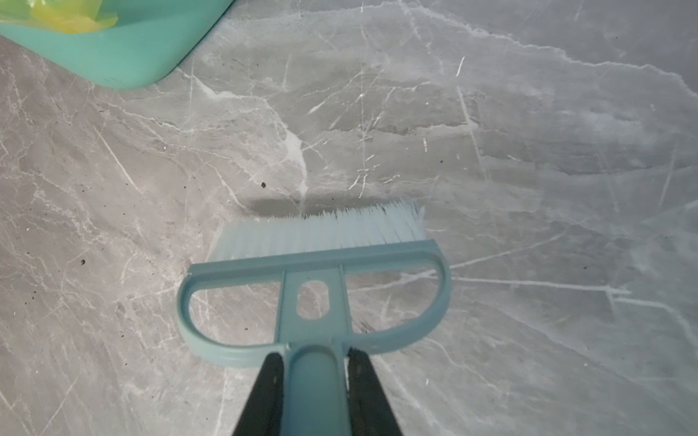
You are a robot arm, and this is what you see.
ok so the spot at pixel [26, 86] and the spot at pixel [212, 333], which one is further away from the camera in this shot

The spot at pixel [26, 86].

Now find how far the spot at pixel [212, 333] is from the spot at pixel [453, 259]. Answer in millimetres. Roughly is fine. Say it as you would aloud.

One hundred thirty-seven millimetres.

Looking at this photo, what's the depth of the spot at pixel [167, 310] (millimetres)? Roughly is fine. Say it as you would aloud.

Two hundred six millimetres.

